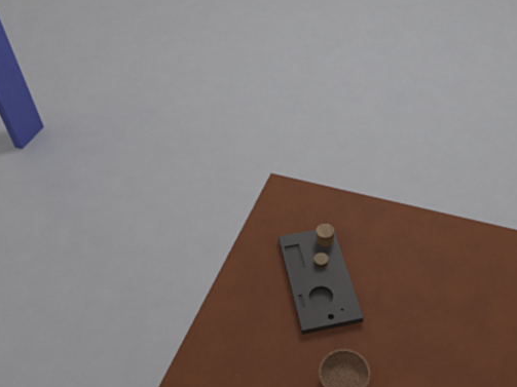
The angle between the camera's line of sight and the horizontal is 47°.
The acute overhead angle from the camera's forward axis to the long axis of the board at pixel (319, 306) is 6°.
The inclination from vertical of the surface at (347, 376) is 90°.
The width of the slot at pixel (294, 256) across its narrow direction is 1 inch.
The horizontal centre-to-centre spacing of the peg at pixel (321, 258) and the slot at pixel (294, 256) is 2 inches.
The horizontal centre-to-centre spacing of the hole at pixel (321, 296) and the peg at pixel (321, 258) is 3 inches.
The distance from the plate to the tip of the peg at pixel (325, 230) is 1 inch.
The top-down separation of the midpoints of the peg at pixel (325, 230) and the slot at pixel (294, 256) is 3 inches.
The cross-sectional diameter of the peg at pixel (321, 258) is 1 inch.
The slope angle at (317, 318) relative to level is 0°.
